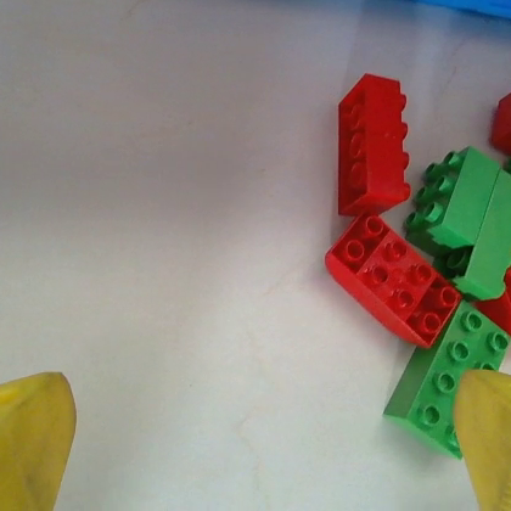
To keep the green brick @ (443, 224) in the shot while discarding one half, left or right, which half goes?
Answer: left
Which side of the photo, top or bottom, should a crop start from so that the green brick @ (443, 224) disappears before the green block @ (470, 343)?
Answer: top
